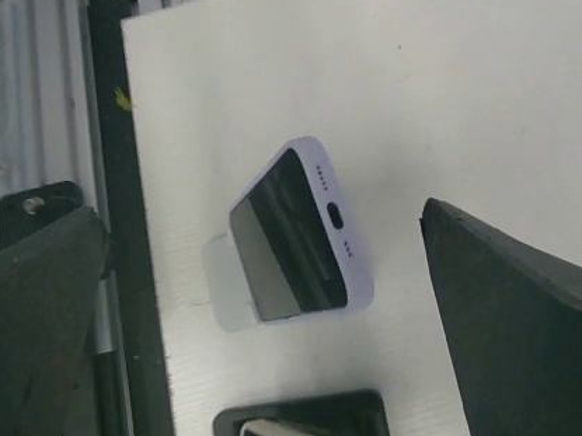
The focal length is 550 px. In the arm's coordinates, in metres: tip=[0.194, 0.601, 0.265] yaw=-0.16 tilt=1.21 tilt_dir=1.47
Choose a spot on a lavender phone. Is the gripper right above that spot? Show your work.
Lavender phone: pixel (295, 248)
Spot straight below the gripper: (298, 259)
Error right in the picture ≈ -0.003 m
Error up in the picture ≈ 0.006 m
Picture right, in the arm's axes = (cos(yaw), sin(yaw)) = (cos(-0.16), sin(-0.16)) = (0.987, -0.159)
Picture up, in the arm's axes = (-sin(yaw), cos(yaw)) = (0.159, 0.987)
Move = error right × picture right + error up × picture up = -0.003 × (0.987, -0.159) + 0.006 × (0.159, 0.987) = (-0.002, 0.006) m
Goal = tip + move = (0.194, 0.601) + (-0.002, 0.006) = (0.192, 0.607) m
Length of the move = √((-0.002)² + 0.006²) = 0.006 m
Lined up (within 0.02 m)? 0.006 < 0.02, so yes
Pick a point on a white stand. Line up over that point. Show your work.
White stand: pixel (222, 290)
Spot straight below the gripper: (298, 259)
Error right in the picture ≈ -0.072 m
Error up in the picture ≈ -0.002 m
Picture right, in the arm's axes = (cos(yaw), sin(yaw)) = (cos(-0.16), sin(-0.16)) = (0.987, -0.159)
Picture up, in the arm's axes = (-sin(yaw), cos(yaw)) = (0.159, 0.987)
Move = error right × picture right + error up × picture up = -0.072 × (0.987, -0.159) + (-0.002) × (0.159, 0.987) = (-0.071, 0.009) m
Goal = tip + move = (0.194, 0.601) + (-0.071, 0.009) = (0.123, 0.610) m
Length of the move = √((-0.071)² + 0.009²) = 0.072 m
Lined up before moving (within 0.02 m)? 0.072 ≥ 0.02, so no
